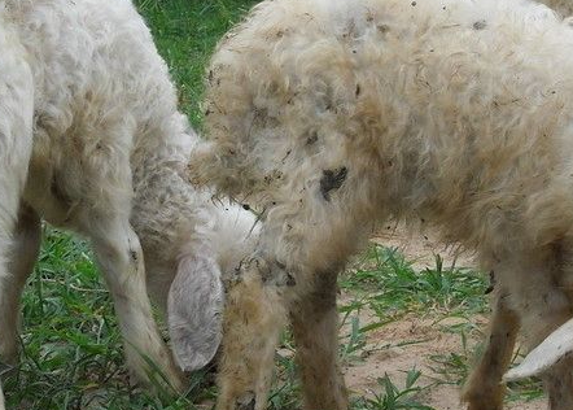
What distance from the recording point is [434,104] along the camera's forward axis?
3946 millimetres

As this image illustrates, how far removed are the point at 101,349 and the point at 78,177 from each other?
29.2 inches

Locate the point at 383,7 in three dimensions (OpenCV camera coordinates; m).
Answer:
(0.28, -0.57, 4.07)

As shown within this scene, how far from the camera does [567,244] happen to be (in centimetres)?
398

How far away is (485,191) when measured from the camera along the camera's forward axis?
397 cm

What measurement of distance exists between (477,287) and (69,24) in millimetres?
2147

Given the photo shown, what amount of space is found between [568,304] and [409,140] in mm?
658

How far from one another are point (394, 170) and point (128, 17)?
1238 millimetres

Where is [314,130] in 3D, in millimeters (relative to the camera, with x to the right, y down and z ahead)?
(77, -207, 3955)

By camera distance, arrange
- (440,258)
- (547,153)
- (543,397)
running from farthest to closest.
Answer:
(440,258), (543,397), (547,153)

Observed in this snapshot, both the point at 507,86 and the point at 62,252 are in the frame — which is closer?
the point at 507,86

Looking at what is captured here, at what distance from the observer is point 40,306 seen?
18.2 feet

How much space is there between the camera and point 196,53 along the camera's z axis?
946 centimetres

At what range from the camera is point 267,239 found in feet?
13.1

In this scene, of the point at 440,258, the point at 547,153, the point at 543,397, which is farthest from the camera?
the point at 440,258

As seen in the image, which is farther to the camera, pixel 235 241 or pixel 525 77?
pixel 235 241

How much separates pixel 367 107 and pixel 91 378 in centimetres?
163

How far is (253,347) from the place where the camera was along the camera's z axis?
13.1ft

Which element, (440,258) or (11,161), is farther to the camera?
(440,258)

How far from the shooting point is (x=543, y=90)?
393 cm

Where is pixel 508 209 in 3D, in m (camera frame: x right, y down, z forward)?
(0.62, 0.01, 3.96)

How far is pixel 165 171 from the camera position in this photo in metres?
4.94

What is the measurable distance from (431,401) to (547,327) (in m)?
0.87
